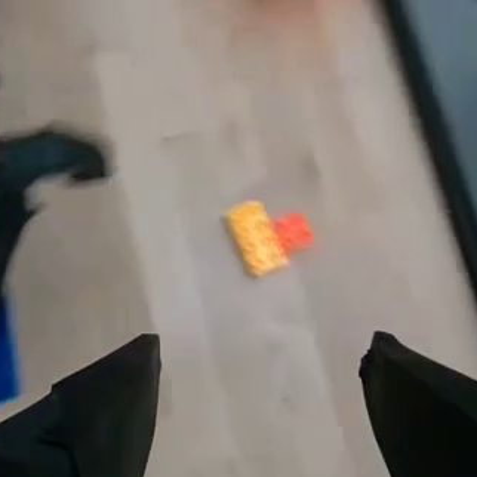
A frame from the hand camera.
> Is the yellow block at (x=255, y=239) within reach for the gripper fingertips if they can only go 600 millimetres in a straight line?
yes
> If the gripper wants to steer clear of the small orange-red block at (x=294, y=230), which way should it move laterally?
left
